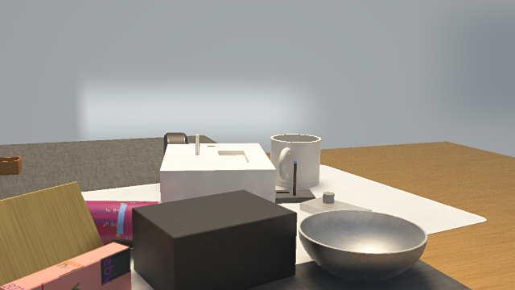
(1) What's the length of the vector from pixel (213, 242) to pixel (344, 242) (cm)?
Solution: About 17.9cm.
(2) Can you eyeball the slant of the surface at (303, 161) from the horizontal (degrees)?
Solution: About 90°.
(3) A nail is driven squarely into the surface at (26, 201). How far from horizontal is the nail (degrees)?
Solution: About 31°.
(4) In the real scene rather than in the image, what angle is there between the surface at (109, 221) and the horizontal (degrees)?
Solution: About 63°.
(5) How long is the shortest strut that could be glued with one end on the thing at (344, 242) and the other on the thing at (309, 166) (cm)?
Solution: About 22.2cm.
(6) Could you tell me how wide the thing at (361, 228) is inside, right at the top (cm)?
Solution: About 12.2cm.
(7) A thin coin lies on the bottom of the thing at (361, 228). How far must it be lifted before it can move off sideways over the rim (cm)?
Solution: About 4.0cm.
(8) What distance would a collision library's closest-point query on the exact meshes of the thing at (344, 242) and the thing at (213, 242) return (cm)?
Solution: About 0.5cm.
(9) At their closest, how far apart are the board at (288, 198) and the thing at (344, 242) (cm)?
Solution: About 17.1cm.
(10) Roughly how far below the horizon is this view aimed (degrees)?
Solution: About 10°.
